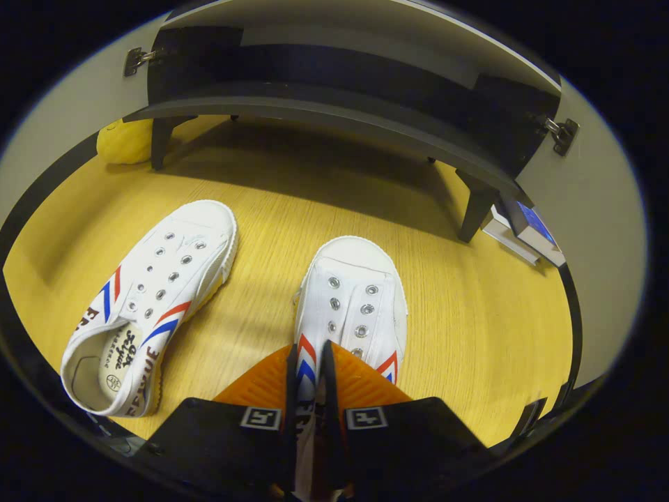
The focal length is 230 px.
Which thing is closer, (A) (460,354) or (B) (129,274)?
(B) (129,274)

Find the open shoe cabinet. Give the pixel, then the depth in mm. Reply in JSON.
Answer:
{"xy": [325, 105], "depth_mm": 172}

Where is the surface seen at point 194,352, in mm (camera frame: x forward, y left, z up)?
(126, 102, -86)

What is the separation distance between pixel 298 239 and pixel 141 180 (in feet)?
0.82

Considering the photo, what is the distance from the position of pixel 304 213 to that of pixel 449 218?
219mm

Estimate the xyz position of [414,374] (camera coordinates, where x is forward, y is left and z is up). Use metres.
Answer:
(0.155, -0.072, -0.118)

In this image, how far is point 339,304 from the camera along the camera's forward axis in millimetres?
148

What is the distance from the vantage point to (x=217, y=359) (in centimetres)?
12.8

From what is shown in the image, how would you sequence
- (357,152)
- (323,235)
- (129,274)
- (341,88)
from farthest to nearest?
(357,152) > (341,88) > (323,235) > (129,274)

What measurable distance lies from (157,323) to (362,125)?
22.5cm

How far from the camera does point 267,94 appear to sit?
17.6cm

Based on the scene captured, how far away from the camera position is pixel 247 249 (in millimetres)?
192

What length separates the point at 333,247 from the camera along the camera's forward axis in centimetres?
17.3

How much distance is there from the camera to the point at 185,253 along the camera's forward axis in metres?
0.13

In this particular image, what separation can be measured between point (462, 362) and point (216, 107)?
367 mm

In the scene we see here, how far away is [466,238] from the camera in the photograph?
0.28 meters

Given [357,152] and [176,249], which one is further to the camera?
[357,152]

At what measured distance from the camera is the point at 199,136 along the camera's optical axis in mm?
296
